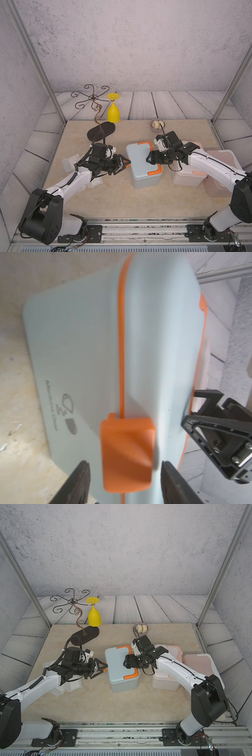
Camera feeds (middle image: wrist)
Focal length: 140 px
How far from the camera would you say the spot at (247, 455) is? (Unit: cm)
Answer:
14.2 centimeters
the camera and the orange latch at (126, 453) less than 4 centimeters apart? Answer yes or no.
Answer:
No
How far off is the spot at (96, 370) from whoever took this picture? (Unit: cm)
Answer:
9.7 centimeters
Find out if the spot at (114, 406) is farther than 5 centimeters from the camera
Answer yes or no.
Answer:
Yes
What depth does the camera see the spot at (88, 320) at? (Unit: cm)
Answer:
9.0 centimeters
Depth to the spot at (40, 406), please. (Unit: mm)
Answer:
170 millimeters
